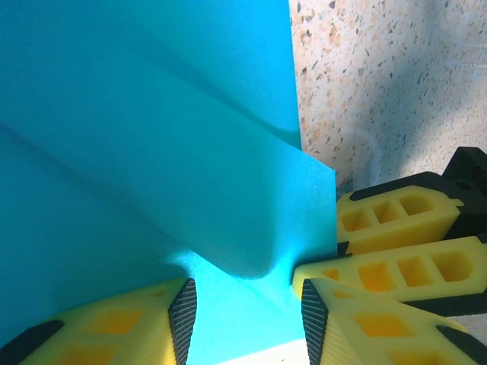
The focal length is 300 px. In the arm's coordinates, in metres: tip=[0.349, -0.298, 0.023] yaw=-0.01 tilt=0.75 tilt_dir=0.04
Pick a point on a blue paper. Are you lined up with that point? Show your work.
Blue paper: pixel (153, 152)
Spot straight below the gripper: (228, 275)
Offset right in the image ≈ -0.020 m
Offset up in the image ≈ 0.048 m
Image right, in the arm's axes = (cos(yaw), sin(yaw)) = (cos(-0.01), sin(-0.01)) = (1.000, -0.010)
Image up, in the arm's axes = (-sin(yaw), cos(yaw)) = (0.010, 1.000)
Move = offset right × image right + offset up × image up = -0.020 × (1.000, -0.010) + 0.048 × (0.010, 1.000) = (-0.020, 0.048) m
Target = tip + move = (0.349, -0.298) + (-0.020, 0.048) = (0.329, -0.250) m
Length of the move = √((-0.020)² + 0.048²) = 0.052 m
Lined up (within 0.02 m)? 0.052 ≥ 0.02, so no
